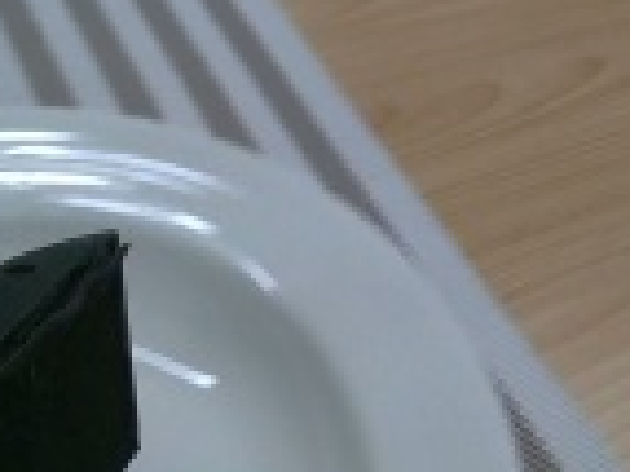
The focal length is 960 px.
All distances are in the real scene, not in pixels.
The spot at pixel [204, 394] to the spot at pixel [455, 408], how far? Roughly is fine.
I get 6 centimetres.

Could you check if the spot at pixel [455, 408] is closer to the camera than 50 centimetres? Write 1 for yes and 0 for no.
1

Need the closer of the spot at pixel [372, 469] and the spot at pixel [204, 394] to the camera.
The nearer one is the spot at pixel [372, 469].

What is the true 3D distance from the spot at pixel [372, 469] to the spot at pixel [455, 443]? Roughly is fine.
It comes to 2 centimetres.

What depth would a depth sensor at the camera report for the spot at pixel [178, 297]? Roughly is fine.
Depth: 24 centimetres.

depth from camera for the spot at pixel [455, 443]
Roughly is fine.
About 20 centimetres.

